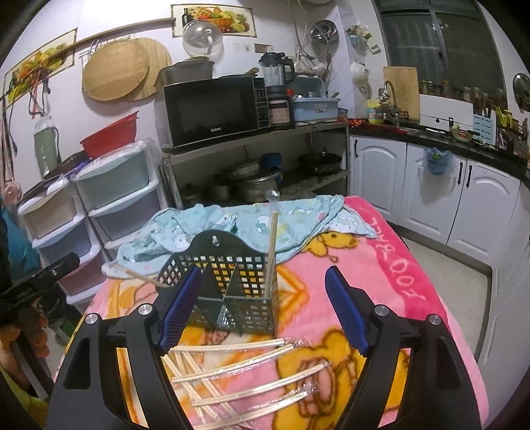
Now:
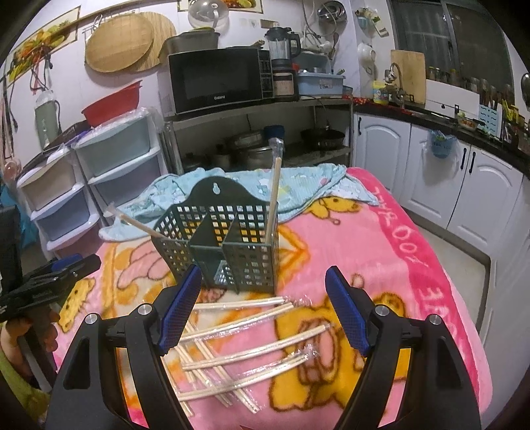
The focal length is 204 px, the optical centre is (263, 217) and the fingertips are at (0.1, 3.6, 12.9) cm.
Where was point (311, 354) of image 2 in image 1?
[311, 391]
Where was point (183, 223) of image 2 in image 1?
[185, 269]
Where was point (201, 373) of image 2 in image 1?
[209, 409]
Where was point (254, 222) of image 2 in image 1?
[253, 271]
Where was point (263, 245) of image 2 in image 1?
[262, 299]
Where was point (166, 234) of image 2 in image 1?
[169, 282]
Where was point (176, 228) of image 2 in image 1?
[179, 274]
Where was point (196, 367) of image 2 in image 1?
[204, 404]
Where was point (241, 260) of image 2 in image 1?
[241, 304]
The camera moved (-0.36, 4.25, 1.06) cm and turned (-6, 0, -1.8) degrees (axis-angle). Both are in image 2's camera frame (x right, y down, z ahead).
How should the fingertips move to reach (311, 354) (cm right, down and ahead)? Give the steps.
Same point in image 1: (311, 391)
Lens distortion: too large to triangulate
Estimated depth ≈ 20.7 cm
Right of the camera ≈ 6.1 cm
Down from the camera ≈ 17.2 cm
From the fingertips = (right, down, depth) − fingertips = (6.1, 17.2, 20.7) − (0.1, 3.6, 12.9) = (6.0, 13.6, 7.8) cm
If I closed now, would that point be between the fingertips? no
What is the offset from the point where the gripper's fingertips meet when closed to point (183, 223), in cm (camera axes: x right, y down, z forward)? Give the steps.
Same point in image 1: (185, 269)
Lens distortion: too large to triangulate
Estimated depth ≈ 33.3 cm
Right of the camera ≈ -13.8 cm
Down from the camera ≈ 1.0 cm
From the fingertips = (right, down, depth) − fingertips = (-13.8, 1.0, 33.3) − (0.1, 3.6, 12.9) = (-13.9, -2.6, 20.4) cm
If I closed now, would that point be between the fingertips? no
